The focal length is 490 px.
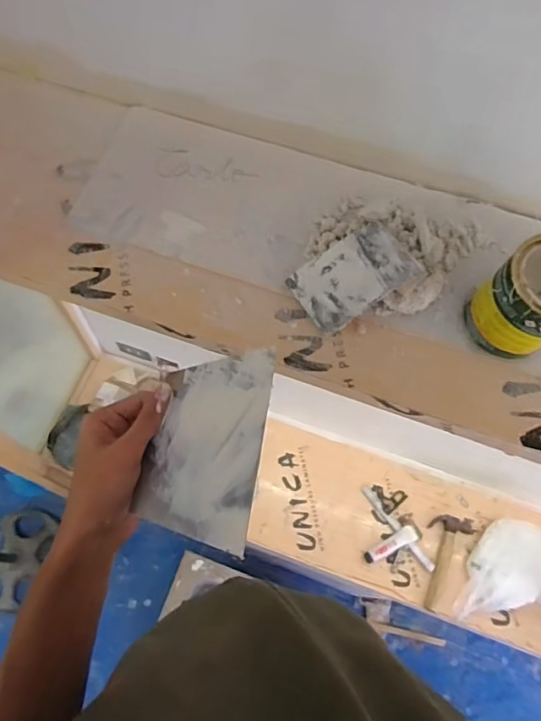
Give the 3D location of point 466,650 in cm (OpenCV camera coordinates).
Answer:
(88.7, 131.4, 235.0)

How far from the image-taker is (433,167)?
2.295 feet

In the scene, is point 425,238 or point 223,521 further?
point 425,238

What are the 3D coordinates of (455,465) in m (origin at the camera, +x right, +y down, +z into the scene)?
(0.617, 0.349, 1.695)

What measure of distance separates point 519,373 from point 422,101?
1.258 feet

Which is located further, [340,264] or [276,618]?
[340,264]

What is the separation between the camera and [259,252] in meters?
0.67

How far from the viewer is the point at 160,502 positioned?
35.0 centimetres

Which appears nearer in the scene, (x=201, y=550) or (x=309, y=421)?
(x=309, y=421)

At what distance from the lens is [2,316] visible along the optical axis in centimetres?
148.1

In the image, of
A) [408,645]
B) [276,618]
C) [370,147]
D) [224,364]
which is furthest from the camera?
[408,645]

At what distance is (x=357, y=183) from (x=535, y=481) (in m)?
1.30

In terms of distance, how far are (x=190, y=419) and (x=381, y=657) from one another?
0.25 meters

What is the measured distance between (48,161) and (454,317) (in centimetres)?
62.2

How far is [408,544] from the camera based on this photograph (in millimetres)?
1585

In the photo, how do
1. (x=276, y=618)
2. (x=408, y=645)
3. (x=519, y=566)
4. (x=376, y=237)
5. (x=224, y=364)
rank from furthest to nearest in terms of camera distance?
(x=408, y=645) → (x=519, y=566) → (x=376, y=237) → (x=276, y=618) → (x=224, y=364)

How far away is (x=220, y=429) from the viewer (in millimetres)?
359

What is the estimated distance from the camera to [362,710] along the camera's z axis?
0.32m

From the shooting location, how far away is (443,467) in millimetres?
1707

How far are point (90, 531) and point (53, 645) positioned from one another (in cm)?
9.9

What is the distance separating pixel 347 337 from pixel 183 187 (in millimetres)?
319

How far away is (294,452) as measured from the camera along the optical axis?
66.60 inches

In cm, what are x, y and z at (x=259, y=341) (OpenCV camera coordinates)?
(-1.4, -2.4, 63.2)
